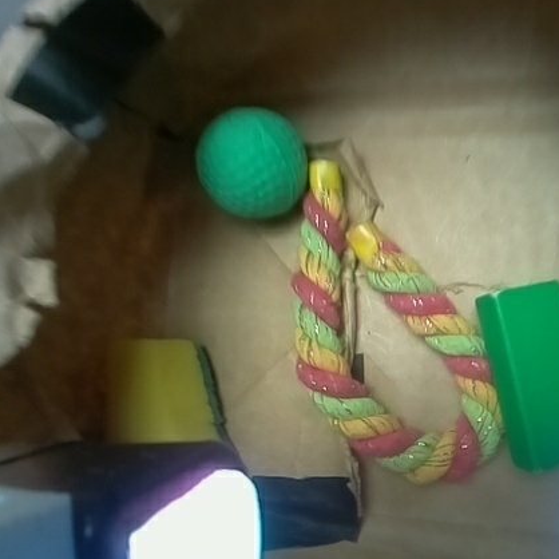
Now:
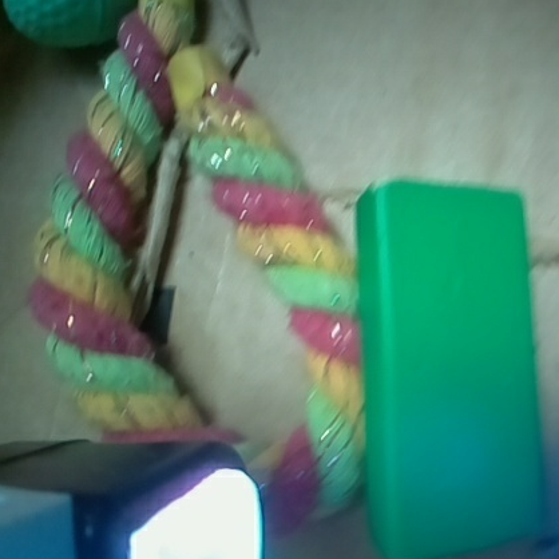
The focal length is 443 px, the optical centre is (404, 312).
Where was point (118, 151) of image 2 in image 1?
[328, 285]
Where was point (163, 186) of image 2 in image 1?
[350, 298]
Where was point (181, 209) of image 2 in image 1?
[352, 304]
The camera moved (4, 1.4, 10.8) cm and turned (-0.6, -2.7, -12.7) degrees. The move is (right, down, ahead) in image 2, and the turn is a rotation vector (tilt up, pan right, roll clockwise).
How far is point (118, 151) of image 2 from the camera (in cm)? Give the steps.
Match in image 1: (328, 285)
Lens distortion: too large to triangulate
Estimated depth ≈ 9.0 cm
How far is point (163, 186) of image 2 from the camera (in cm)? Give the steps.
Match in image 1: (350, 298)
Lens distortion: too large to triangulate
Estimated depth ≈ 9.8 cm
